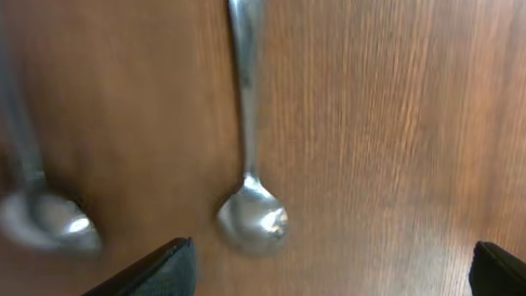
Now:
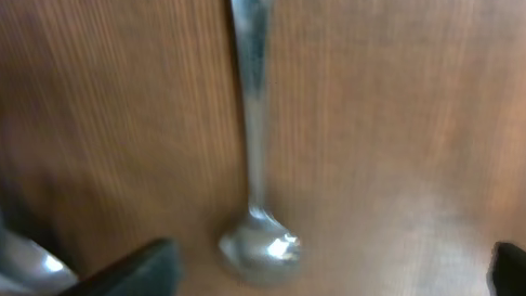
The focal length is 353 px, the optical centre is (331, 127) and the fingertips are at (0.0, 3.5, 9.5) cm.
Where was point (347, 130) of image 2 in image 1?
[328, 113]
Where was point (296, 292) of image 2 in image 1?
[284, 263]
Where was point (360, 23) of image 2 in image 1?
[337, 21]
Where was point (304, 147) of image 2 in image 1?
[292, 128]
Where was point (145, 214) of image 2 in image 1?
[157, 183]
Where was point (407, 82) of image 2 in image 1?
[379, 72]
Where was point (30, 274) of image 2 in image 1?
[61, 230]
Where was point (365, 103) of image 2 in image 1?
[343, 89]
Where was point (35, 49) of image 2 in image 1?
[75, 40]
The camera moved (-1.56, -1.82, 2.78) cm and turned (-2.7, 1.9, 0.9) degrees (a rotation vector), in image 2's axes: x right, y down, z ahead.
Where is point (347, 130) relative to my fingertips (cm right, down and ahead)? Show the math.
Same point in image 1: (328, 113)
Lens distortion: small
Without the rotation = (328, 113) rotated by (2.7, -1.9, -0.9) degrees = (316, 96)
Parallax in y = 96 - 130 = -34 px
Pixels from centre = 96 - 127 = -31 px
Depth = (focal length * move down - pixels from centre * move ahead) / parallax = (353 * (-1.82) - (-31) * 2.78) / (-34) = (-642.46 - (-86.18)) / (-34) = -556.28 / (-34) = 16.4 cm
Right of the camera = (x - centre x) * depth / focal length = (347 - 331) * 16.4 / 353 = 0.7 cm
Down from the camera = (y - centre y) * depth / focal length = (130 - 127) * 16.4 / 353 = 0.1 cm
From the fingertips = (right, down, depth) - fingertips = (0.7, 0.1, 16.4) - (0.0, 3.5, 9.5) = (0.7, -3.4, 6.9) cm
Would the fingertips close on that exact spot? no
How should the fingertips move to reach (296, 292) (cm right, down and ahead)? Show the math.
Same point in image 1: (284, 263)
Lens distortion: small
Without the rotation = (284, 263) rotated by (2.7, -1.9, -0.9) degrees = (275, 246)
Parallax in y = 246 - 292 = -46 px
Pixels from centre = 246 - 127 = 119 px
Depth = (focal length * move down - pixels from centre * move ahead) / parallax = (353 * (-1.82) - 119 * 2.78) / (-46) = (-642.46 - 330.82) / (-46) = -973.28 / (-46) = 21.2 cm
Right of the camera = (x - centre x) * depth / focal length = (296 - 331) * 21.2 / 353 = -2.1 cm
Down from the camera = (y - centre y) * depth / focal length = (292 - 127) * 21.2 / 353 = 9.9 cm
From the fingertips = (right, down, depth) - fingertips = (-2.1, 9.9, 21.2) - (0.0, 3.5, 9.5) = (-2.1, 6.4, 11.7) cm
Would the fingertips close on that exact spot? no
